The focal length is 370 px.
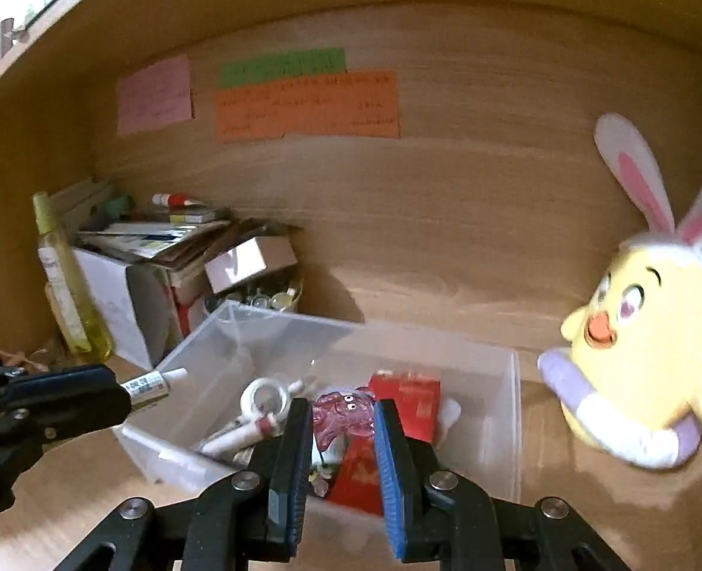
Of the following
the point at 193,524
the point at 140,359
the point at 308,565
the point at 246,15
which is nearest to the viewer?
the point at 193,524

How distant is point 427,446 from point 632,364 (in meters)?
0.20

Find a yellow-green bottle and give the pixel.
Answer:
(67,284)

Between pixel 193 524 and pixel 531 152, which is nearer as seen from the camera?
pixel 193 524

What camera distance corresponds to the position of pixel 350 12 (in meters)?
0.28

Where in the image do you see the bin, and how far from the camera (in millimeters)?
(515,402), 215 millimeters

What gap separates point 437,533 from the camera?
0.06 m

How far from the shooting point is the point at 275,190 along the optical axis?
0.39m

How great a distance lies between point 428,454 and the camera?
90 mm

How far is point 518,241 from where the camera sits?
326mm

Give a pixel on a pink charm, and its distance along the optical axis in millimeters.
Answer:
(343,411), 132 millimeters

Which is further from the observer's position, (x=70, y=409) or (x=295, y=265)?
(x=295, y=265)

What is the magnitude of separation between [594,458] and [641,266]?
16.3 cm

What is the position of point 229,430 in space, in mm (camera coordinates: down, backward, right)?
(116, -270, -99)

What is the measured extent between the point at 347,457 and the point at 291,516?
0.539ft

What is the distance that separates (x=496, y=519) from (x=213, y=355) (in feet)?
0.96

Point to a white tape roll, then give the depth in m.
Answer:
(263, 396), 0.278 m

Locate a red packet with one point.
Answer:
(405, 402)

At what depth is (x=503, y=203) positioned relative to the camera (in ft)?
1.04

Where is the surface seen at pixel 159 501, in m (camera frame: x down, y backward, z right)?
(0.164, -0.220, -0.149)

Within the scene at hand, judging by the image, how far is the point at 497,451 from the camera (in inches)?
9.14

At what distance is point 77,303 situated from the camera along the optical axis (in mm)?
334
